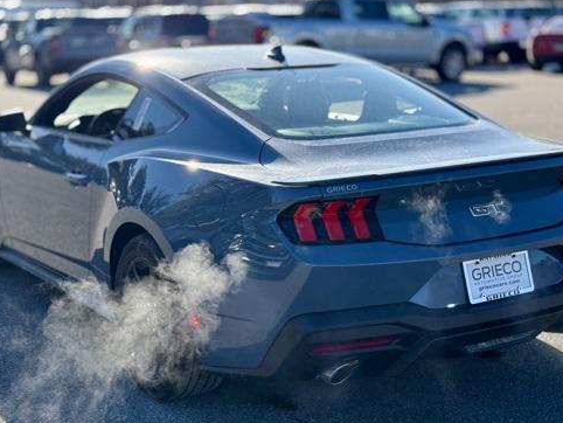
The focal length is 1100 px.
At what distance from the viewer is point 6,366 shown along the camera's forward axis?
16.9 feet

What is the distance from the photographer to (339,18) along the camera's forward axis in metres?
23.0

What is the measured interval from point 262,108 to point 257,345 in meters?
1.29

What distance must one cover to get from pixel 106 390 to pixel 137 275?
52cm

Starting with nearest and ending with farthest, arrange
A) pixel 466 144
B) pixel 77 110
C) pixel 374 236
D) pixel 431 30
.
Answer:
1. pixel 374 236
2. pixel 466 144
3. pixel 77 110
4. pixel 431 30

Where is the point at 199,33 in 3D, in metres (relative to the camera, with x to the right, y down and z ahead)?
(-1.91, -4.14, 25.45)

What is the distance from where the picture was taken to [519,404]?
4586 mm

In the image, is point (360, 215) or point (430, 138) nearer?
point (360, 215)

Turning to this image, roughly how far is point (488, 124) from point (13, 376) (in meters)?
2.51

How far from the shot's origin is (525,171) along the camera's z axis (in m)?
4.32

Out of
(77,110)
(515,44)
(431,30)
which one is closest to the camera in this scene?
(77,110)

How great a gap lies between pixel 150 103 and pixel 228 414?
1560mm

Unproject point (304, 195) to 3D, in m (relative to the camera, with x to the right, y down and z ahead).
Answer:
(0.08, -0.06, 3.97)

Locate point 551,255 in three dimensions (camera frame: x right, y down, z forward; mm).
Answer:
(1072, 174, 4347)

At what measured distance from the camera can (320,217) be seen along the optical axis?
3994 mm

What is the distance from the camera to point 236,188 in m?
4.22

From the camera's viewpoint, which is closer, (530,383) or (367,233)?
(367,233)

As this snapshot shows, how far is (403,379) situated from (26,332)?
79.6 inches

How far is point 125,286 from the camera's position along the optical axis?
193 inches

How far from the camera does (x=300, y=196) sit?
13.0 feet

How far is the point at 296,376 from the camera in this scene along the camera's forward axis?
4.10 meters

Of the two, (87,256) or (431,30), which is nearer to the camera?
(87,256)

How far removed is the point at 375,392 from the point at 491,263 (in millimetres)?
930
